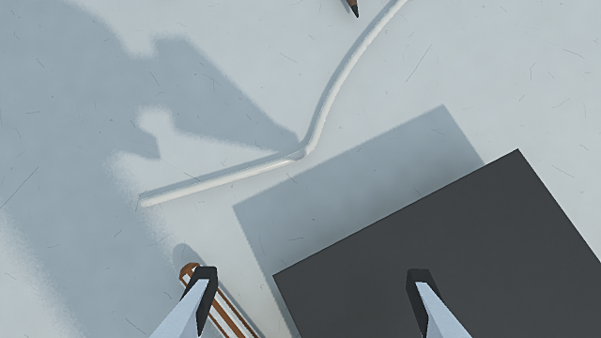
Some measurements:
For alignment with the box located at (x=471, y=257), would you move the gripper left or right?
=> right
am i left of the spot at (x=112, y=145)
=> no
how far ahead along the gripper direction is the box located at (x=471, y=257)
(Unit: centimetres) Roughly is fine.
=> 4
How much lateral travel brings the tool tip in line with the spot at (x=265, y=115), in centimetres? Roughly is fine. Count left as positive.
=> 3
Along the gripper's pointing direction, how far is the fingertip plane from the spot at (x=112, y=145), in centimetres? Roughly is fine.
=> 11
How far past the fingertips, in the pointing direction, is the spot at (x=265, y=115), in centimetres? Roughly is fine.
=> 12
